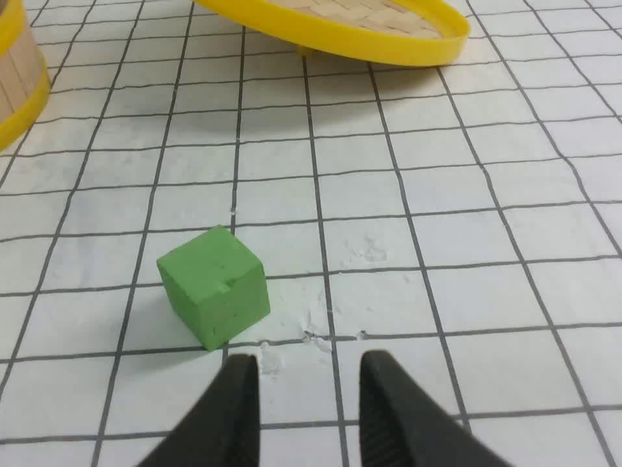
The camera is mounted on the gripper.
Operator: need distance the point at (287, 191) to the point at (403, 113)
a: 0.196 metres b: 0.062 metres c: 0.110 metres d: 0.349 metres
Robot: c
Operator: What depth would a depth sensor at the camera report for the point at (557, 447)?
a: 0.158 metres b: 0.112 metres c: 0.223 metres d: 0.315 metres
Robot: c
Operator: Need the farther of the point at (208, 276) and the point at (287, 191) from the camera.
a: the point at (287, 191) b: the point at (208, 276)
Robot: a
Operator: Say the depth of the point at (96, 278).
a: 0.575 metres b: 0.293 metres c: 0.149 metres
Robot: b
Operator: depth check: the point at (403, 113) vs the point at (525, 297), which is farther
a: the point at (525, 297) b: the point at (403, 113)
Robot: b
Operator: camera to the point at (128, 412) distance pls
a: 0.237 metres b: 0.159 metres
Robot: a
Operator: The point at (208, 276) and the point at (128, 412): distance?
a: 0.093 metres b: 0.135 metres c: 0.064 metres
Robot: c
